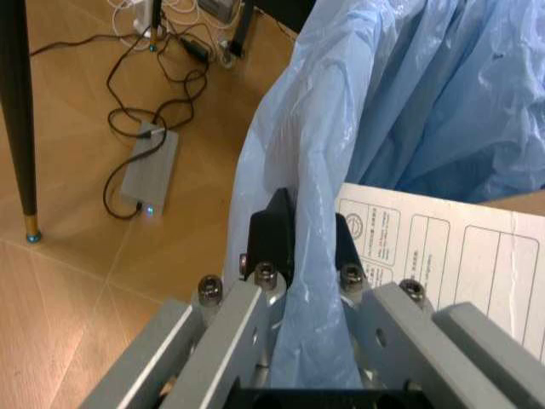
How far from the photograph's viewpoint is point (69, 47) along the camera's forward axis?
106.9cm

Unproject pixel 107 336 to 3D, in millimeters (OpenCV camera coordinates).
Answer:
(-436, 255, 735)

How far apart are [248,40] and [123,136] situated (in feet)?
2.779

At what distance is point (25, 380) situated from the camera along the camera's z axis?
643 mm

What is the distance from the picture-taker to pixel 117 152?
96.2 cm

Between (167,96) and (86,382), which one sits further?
(167,96)

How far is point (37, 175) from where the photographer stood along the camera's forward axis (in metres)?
0.832

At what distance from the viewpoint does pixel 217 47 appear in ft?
4.610

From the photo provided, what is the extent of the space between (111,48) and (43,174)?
524 mm

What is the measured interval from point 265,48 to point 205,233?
3.222ft

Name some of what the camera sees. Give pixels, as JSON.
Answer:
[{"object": "crinkled light-blue bag-lined bin", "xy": [409, 102]}]

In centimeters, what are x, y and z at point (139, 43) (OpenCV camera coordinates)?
(-58.3, -55.1, 121.4)

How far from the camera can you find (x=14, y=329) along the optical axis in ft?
2.203

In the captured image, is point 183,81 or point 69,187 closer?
point 69,187

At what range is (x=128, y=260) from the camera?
2.738 ft

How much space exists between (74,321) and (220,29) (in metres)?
1.233

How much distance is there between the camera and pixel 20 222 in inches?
30.15

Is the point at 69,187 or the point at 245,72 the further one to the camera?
the point at 245,72
